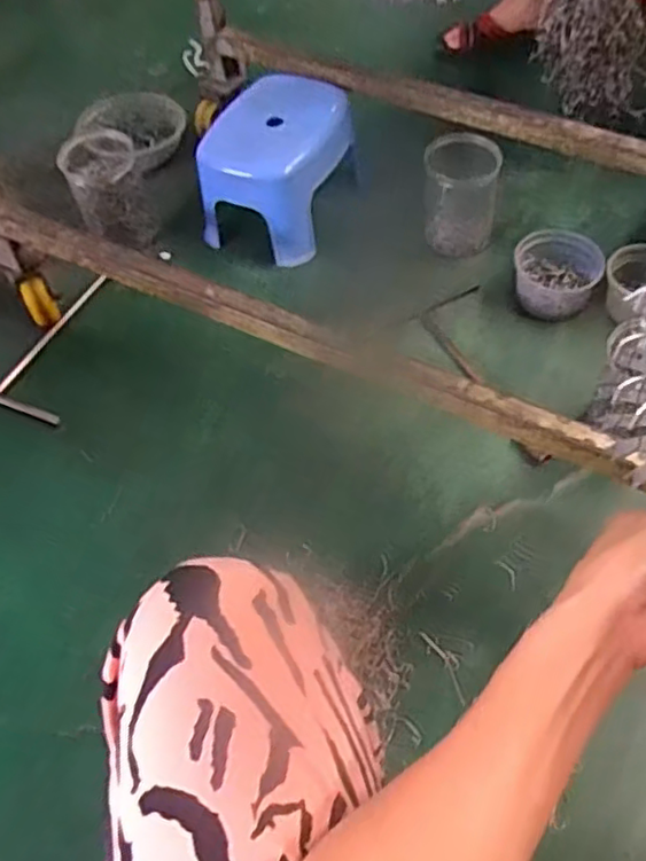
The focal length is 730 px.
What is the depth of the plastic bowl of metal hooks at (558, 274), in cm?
95.9
